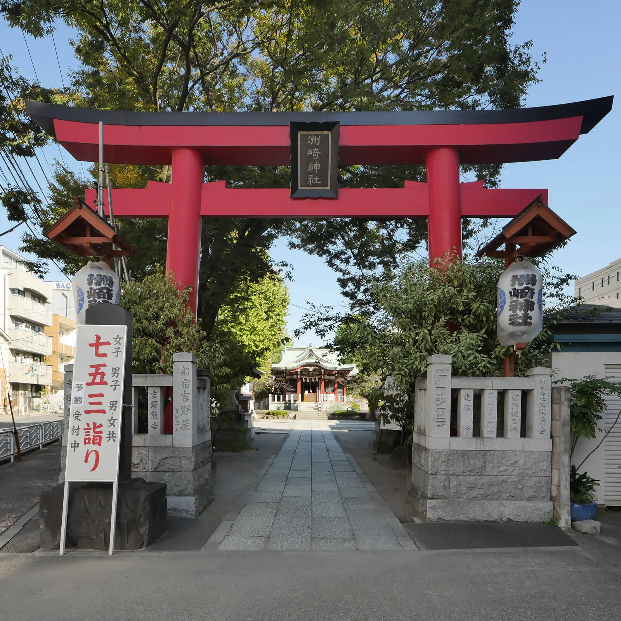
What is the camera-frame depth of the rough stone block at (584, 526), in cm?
677.0
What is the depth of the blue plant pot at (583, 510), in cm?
702.7
